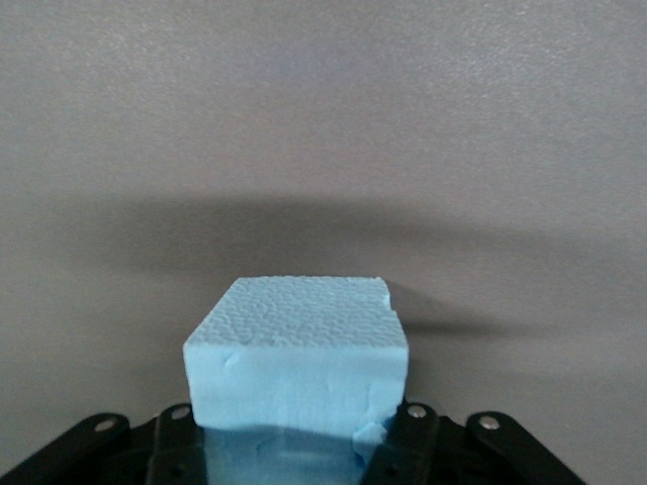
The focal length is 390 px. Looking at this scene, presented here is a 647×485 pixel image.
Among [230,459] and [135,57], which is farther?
[135,57]

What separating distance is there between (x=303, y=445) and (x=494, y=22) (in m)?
0.136

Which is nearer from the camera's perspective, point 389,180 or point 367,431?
point 367,431

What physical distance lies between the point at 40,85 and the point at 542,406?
8.91 inches

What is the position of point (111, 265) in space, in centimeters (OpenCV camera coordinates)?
(-8.8, 0.9, 16.0)

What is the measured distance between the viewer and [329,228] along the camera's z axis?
0.144 meters

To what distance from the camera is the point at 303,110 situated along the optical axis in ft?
0.444

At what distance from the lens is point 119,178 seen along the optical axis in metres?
0.151

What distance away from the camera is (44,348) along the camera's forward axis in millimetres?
175

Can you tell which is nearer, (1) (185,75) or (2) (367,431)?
(2) (367,431)

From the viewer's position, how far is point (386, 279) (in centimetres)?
14.5

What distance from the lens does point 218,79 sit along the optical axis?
0.448ft

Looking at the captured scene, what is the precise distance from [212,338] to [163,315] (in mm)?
76

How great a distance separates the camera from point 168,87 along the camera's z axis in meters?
0.140

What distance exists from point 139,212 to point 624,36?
17.5 centimetres

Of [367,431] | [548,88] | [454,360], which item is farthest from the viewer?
[454,360]

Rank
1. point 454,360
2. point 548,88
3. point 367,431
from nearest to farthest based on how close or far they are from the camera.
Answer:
point 367,431 < point 548,88 < point 454,360

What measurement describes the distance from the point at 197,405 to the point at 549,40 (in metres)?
0.147

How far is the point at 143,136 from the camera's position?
5.73 inches

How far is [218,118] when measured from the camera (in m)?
0.140

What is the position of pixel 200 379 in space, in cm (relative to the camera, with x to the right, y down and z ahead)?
(-3.1, 3.4, 9.7)

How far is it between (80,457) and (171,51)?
0.128 metres

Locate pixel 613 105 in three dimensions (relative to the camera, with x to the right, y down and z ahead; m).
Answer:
(0.090, -0.044, 0.122)
